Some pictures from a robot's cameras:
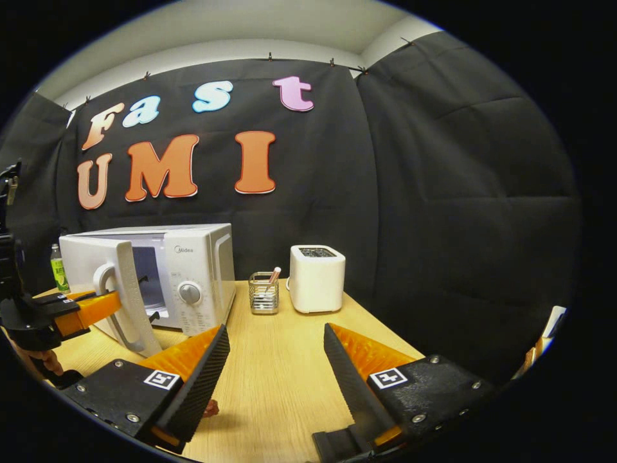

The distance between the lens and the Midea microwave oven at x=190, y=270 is 28.0 cm.
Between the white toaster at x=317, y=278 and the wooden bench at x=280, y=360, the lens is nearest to the wooden bench.
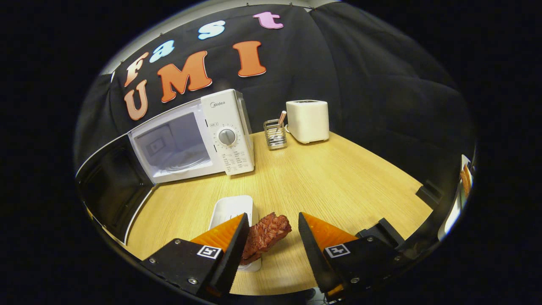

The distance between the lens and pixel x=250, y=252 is 10.3 cm.
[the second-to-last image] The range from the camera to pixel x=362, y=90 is 84.3 cm.
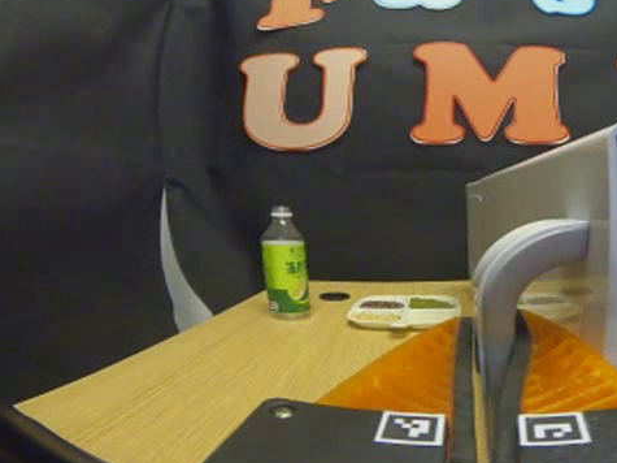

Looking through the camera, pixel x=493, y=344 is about 11.6 cm away.
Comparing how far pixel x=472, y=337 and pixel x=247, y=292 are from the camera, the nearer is pixel x=472, y=337.
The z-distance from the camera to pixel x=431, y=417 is 8.0 cm.
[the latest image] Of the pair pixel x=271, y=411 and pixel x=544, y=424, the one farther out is pixel x=271, y=411.
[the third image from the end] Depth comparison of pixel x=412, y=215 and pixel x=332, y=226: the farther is pixel x=332, y=226.
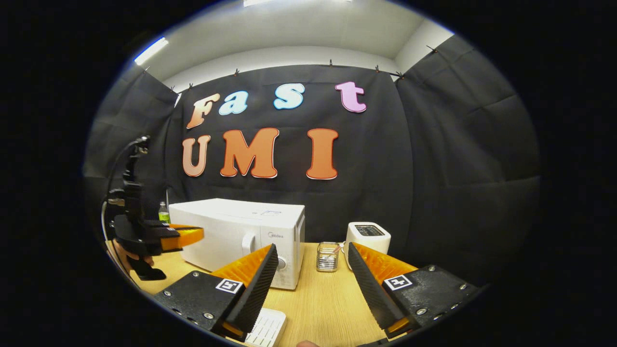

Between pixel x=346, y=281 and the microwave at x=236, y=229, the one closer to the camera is the microwave at x=236, y=229.
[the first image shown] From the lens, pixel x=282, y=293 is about 57.8 cm away.
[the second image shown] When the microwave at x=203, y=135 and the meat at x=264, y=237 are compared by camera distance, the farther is the microwave.
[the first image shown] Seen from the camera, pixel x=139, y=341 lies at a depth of 17.0 cm.
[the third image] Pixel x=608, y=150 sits 9.4 cm from the camera.
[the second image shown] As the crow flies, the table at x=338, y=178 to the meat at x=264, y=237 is 22.8 cm.
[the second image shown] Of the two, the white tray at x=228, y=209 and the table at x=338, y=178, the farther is the table.
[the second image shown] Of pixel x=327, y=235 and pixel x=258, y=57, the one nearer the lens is pixel x=327, y=235.
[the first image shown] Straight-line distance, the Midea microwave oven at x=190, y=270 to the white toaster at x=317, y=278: 25.8 cm.
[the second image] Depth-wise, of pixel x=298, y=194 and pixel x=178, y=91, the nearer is pixel x=298, y=194.
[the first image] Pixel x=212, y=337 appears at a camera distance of 11.3 cm.
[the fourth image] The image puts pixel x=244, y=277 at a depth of 8.3 cm.
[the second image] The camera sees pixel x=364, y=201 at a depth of 19.5 cm.
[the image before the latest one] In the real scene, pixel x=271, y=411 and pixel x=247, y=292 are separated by 105.9 cm, point to point.
